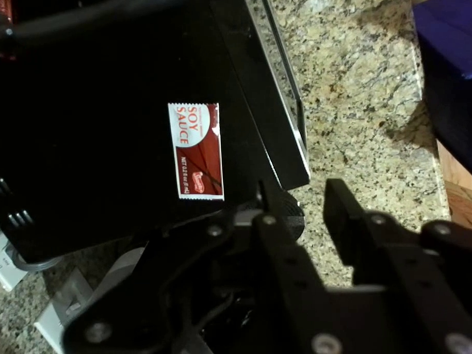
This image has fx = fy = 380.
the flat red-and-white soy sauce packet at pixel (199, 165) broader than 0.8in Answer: Yes
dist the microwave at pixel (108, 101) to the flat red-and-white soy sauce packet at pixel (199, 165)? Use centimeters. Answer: Roughly 9.8cm
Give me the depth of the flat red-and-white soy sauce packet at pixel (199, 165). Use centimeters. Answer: Roughly 34.7cm
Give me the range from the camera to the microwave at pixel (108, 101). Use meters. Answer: Roughly 0.331m
